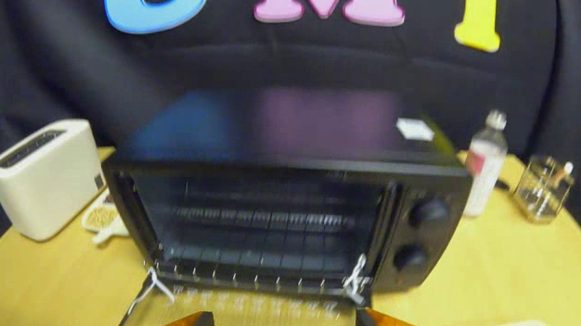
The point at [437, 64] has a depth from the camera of 71 centimeters.
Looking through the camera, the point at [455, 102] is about 77 centimeters away.
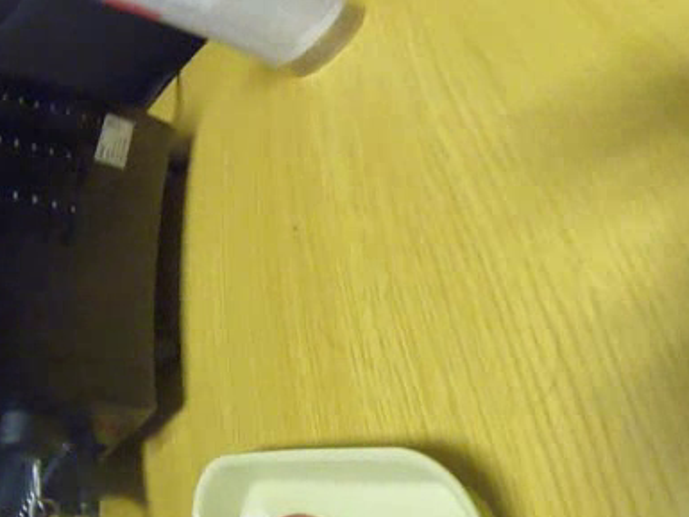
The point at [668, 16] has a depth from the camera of 15 centimeters.
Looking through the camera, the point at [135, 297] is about 30 centimeters away.
